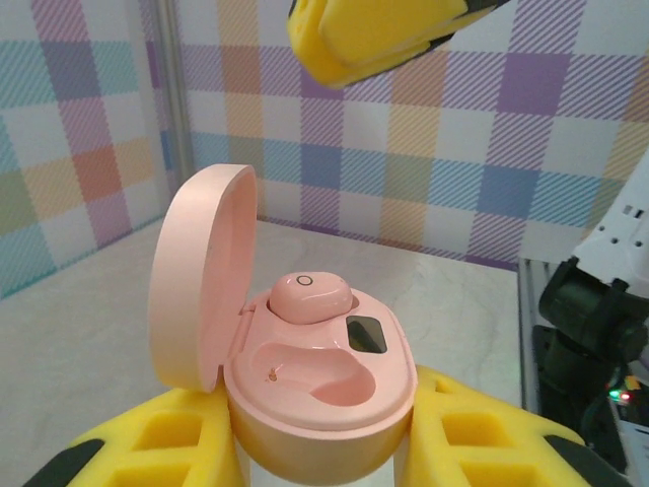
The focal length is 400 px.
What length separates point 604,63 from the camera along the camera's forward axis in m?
0.57

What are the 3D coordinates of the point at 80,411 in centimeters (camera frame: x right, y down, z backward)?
(-24.8, 17.3, -41.0)

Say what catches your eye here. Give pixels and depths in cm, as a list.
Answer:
- case (305, 386): 7.7 cm

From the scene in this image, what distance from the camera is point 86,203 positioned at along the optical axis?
0.72 meters

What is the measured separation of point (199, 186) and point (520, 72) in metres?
0.69

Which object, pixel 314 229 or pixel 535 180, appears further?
pixel 314 229

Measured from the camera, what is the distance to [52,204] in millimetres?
662

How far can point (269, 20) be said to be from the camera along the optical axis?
732 mm

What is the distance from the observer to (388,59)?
5.62 inches

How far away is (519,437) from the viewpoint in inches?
2.38

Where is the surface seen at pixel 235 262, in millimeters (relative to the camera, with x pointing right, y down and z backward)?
(-21, 4, -102)

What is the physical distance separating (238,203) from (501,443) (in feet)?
0.24

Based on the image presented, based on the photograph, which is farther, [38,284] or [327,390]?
[38,284]

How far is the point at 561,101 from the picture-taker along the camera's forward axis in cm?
60.6

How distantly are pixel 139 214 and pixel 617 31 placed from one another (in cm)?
88.0

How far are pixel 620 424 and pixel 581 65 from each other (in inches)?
19.14

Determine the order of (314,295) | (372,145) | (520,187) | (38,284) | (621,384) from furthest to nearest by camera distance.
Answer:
(372,145)
(520,187)
(38,284)
(621,384)
(314,295)

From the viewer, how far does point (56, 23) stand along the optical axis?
0.62 meters
